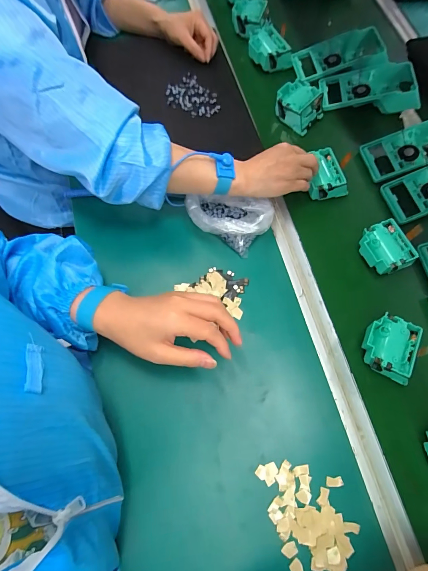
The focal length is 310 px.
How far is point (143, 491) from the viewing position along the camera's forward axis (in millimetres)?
365

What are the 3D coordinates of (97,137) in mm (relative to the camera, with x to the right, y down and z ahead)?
(-133, -170, 387)

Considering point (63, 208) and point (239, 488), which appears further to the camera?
point (63, 208)

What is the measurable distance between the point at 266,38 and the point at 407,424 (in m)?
0.758

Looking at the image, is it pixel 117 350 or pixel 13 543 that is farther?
pixel 117 350

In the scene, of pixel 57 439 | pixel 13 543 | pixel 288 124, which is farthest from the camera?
pixel 288 124

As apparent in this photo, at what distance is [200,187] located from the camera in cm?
44.9

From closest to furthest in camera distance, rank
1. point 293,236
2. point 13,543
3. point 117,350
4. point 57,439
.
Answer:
point 13,543
point 57,439
point 117,350
point 293,236

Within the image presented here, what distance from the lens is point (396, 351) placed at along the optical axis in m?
0.393

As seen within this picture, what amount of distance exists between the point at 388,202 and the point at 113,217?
1.534 feet

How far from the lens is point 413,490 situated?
35.9 cm

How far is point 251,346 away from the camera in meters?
0.431

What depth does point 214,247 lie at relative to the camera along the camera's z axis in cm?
48.7

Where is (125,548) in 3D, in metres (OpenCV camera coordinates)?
(-0.098, 0.295, 0.336)

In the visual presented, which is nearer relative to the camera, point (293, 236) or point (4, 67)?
point (4, 67)

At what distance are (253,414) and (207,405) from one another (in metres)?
0.063

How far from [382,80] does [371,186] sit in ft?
0.836

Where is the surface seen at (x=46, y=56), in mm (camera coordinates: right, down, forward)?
(-179, -245, 371)

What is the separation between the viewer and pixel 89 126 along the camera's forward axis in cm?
38.4

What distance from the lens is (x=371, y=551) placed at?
0.331 meters

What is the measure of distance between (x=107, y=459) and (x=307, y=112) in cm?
63.0

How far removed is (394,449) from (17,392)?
0.434 m

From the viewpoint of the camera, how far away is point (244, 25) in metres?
0.690
